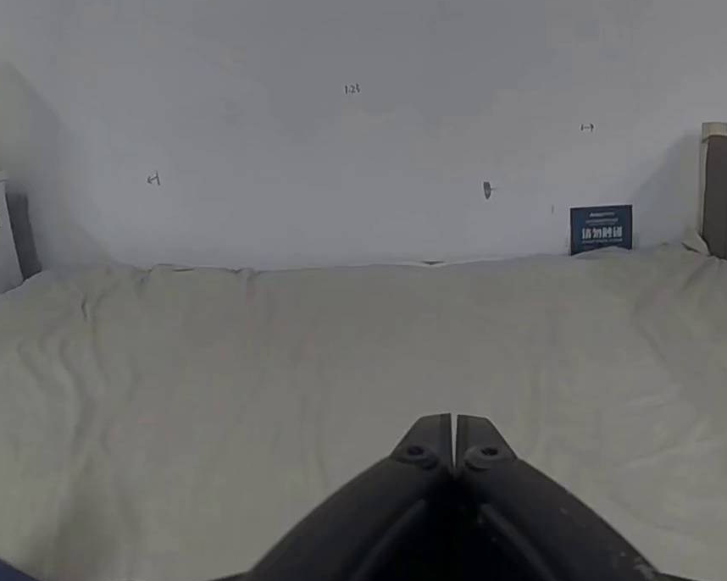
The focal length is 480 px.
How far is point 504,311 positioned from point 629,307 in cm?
23.3

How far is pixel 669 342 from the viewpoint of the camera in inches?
25.23

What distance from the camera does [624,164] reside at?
1.10m

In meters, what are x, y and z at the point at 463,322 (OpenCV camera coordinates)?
(0.179, 0.059, 0.855)

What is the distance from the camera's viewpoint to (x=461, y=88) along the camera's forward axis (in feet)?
3.66

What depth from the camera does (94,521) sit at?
456mm

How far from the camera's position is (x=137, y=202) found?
4.616 feet

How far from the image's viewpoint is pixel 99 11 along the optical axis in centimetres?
122.8

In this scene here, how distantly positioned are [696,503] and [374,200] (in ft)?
3.42

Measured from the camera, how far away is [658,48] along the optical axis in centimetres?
96.8

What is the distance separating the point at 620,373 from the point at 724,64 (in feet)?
3.27

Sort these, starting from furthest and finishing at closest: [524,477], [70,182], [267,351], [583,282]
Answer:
[70,182], [583,282], [267,351], [524,477]

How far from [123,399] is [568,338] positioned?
0.71 metres

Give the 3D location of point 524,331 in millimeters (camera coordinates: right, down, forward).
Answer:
(269, 74, 781)

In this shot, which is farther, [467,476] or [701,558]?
[701,558]

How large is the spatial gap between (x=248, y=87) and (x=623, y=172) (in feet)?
3.42

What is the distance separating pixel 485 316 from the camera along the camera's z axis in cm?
86.6

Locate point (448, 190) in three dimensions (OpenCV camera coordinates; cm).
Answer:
(21.8, -25.7, 121.3)

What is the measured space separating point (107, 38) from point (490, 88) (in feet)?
3.89

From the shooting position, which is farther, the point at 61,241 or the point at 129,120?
the point at 61,241

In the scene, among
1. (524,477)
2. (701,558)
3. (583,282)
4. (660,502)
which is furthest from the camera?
(583,282)

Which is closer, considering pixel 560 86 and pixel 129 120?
pixel 560 86

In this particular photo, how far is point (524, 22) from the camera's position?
3.359ft
